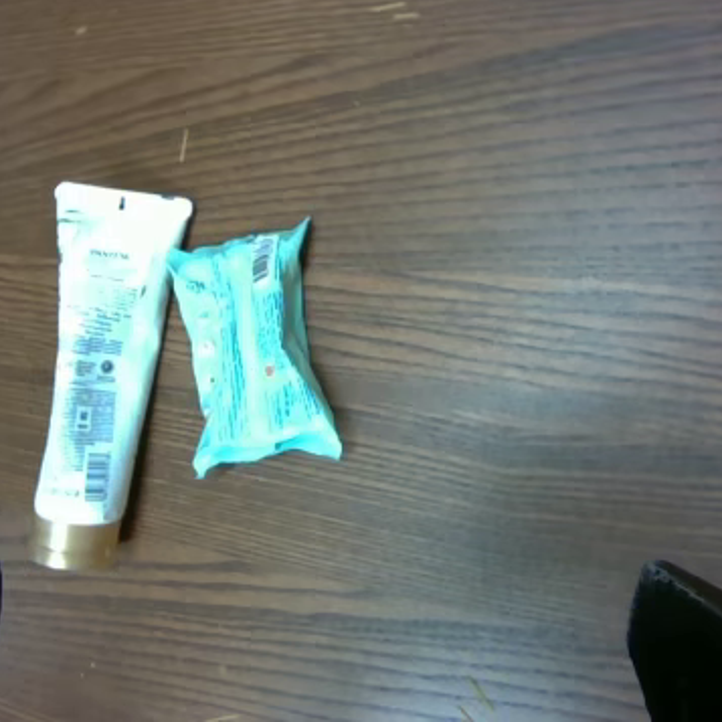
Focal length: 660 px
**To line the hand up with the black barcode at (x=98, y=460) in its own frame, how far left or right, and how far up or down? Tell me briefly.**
It's 4 inches to the left and 5 inches down.

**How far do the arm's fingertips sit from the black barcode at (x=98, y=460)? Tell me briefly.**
The fingertips are 11 inches from the black barcode at (x=98, y=460).

